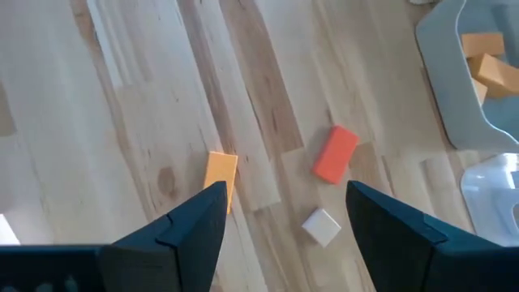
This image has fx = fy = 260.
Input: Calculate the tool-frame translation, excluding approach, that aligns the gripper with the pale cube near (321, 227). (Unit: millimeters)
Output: Move the gripper 52 mm to the right and 127 mm down.
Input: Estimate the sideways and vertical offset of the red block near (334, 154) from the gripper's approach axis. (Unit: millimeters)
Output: In the gripper frame, pointing the fingers straight at the red block near (334, 154) calls for a shift of 66 mm to the right and 54 mm down.
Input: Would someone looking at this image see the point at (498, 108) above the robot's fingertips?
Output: Yes.
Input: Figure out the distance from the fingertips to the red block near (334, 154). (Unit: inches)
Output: It's 7.6 in.
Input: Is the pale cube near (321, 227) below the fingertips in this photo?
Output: Yes.
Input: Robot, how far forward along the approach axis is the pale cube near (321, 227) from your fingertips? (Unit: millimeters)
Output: About 142 mm.
